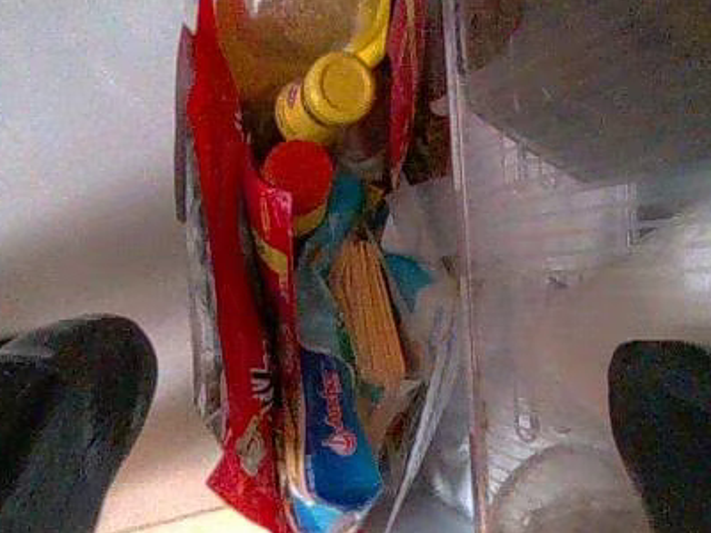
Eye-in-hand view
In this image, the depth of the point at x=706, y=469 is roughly 8 cm.
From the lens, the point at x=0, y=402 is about 7 cm away.
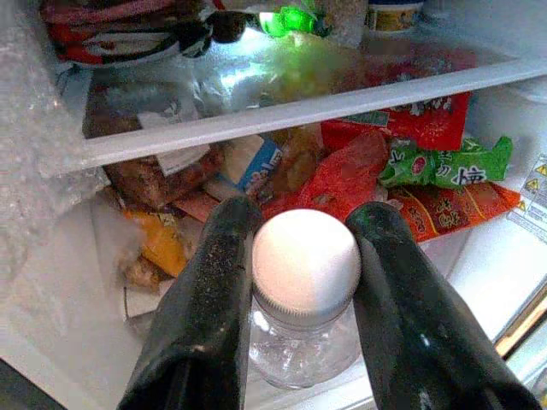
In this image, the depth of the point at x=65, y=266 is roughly 27 cm.
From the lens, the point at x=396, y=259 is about 7 cm away.
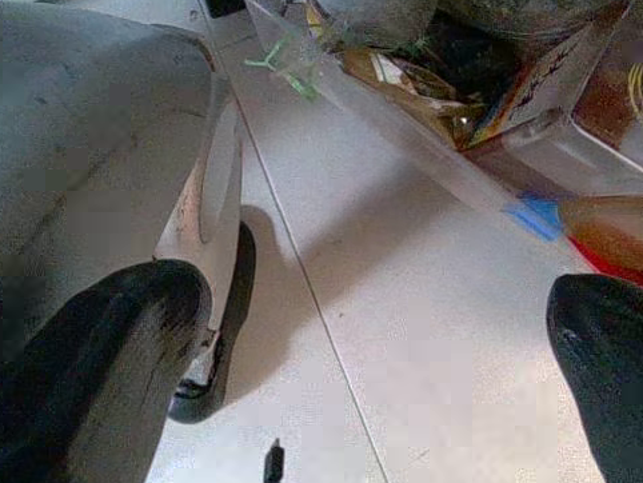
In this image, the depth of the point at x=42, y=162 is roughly 11 cm.
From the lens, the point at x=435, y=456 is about 58 cm away.
